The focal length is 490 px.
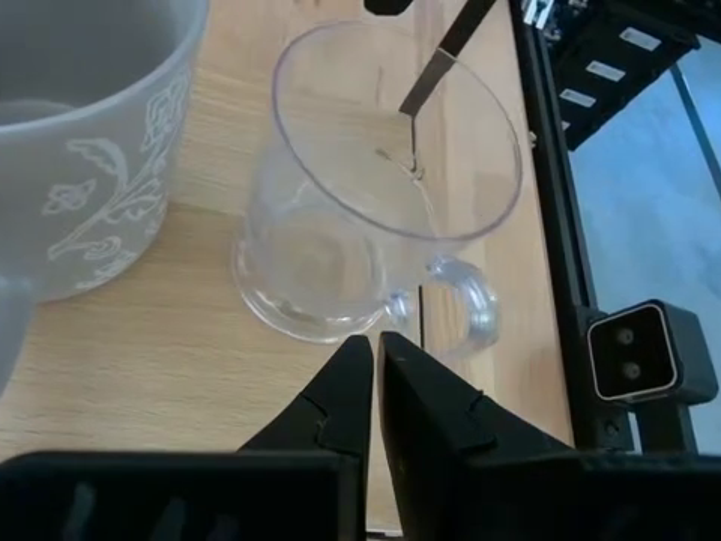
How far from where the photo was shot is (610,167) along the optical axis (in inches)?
72.94

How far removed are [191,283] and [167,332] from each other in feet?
0.068

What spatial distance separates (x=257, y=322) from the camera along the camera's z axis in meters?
0.176

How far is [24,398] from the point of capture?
136 mm

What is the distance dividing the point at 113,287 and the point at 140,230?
0.102ft

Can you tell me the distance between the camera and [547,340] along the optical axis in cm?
28.4

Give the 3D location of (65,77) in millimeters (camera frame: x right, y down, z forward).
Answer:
(-111, -72, 172)

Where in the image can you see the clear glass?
(376,211)

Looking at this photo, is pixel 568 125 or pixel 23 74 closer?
pixel 23 74

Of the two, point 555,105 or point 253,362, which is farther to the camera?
point 555,105

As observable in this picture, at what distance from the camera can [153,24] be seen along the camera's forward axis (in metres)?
0.141

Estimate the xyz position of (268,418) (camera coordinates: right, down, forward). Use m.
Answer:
(-0.032, 0.050, 0.162)

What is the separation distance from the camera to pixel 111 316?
156mm

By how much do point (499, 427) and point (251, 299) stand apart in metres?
0.126

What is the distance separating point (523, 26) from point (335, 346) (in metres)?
0.377

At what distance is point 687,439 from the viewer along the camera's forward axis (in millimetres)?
227

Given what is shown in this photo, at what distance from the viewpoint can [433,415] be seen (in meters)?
0.070

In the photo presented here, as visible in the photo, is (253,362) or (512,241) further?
(512,241)
